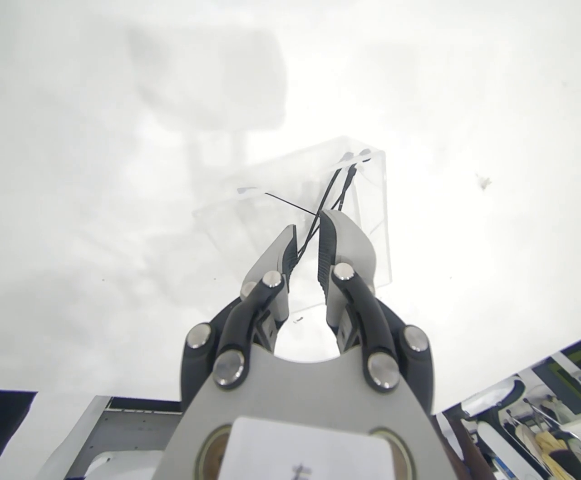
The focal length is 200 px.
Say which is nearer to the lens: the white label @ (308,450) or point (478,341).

the white label @ (308,450)

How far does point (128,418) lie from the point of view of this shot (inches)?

19.4 inches

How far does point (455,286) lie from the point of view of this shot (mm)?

224 millimetres

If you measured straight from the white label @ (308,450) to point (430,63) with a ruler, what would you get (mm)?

167 millimetres

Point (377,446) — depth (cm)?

4.3 centimetres

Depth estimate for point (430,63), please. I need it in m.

0.112 metres

